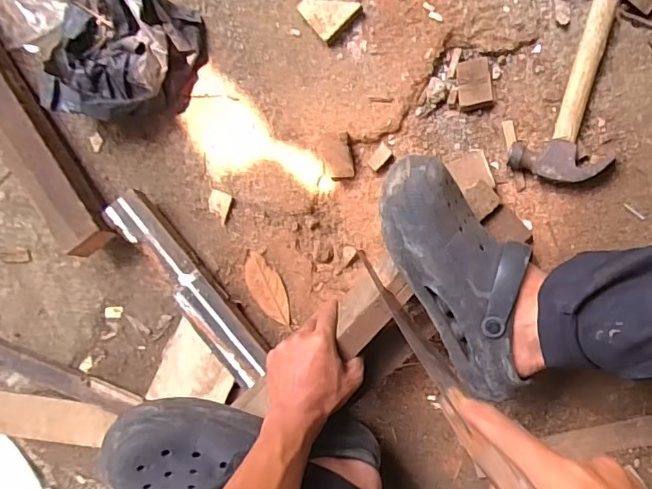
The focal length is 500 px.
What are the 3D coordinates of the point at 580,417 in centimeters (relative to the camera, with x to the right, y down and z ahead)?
(33.5, 22.6, 59.0)

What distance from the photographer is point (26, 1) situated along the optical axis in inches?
30.77

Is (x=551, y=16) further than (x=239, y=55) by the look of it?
No

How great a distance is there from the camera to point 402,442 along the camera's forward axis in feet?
2.220

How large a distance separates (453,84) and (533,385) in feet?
1.320

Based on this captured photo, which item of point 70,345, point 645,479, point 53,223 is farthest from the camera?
point 70,345

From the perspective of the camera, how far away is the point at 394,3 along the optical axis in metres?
0.652

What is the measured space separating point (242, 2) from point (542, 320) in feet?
1.825

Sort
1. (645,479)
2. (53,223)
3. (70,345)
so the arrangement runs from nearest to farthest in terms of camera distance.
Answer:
1. (645,479)
2. (53,223)
3. (70,345)

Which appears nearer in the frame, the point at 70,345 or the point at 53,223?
the point at 53,223

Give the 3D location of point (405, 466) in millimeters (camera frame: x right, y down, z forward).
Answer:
(115, 317, 675)

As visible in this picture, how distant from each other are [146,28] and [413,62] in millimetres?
313

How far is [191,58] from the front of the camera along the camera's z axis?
71.0cm

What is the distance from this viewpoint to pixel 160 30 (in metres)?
0.666

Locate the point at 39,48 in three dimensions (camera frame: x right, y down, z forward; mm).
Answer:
(-378, -260, 796)

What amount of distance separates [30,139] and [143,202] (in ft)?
0.485

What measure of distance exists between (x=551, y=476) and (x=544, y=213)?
44.7 centimetres

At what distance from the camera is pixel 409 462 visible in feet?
2.223

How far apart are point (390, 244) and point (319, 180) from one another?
9.45 inches

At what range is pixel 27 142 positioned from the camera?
2.320 feet

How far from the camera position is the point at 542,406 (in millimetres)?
602

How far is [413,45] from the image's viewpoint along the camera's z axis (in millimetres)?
650
